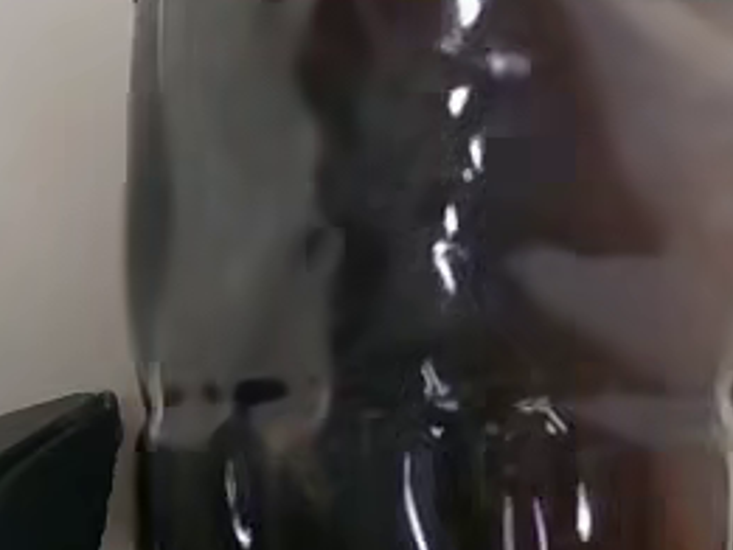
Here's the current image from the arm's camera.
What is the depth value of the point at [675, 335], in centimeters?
8.1
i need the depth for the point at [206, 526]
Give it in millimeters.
79
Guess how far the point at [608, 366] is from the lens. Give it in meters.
0.076
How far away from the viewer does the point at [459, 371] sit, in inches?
2.9
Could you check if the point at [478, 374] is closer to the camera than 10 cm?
yes
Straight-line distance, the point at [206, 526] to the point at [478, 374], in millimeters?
23
